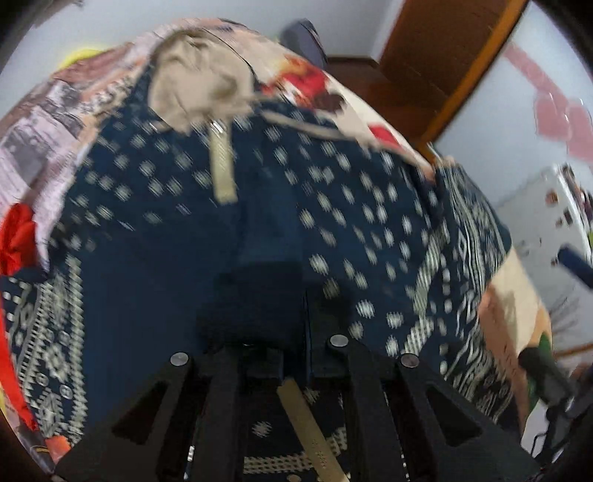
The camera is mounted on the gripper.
Question: Tell me how far into the scene the spot at (139, 123) sits, measured from the camera.
a. 15.5 centimetres b. 9.6 centimetres
Answer: a

Question: Distance of the spot at (336, 284) from the lens?
a. 28.3 centimetres b. 16.1 centimetres c. 87.1 centimetres d. 49.6 centimetres
Answer: b

Question: Depth comparison between the spot at (433, 180) and the spot at (169, 183): which is farther?
a. the spot at (433, 180) b. the spot at (169, 183)
Answer: a

Question: So is the spot at (165, 246) further from the camera than 9 centimetres, would you say?
a. No b. Yes
Answer: b

